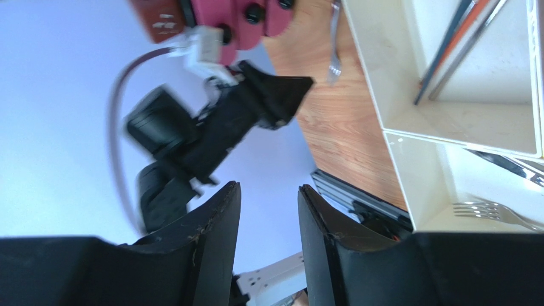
- Euclidean distance to the chopstick located at (457, 13) from fingertips: 0.246 m
- lateral correction for the silver fork located at (495, 211): right
- the silver fork located at (495, 211) along-axis offset from the fingertips: 0.070 m
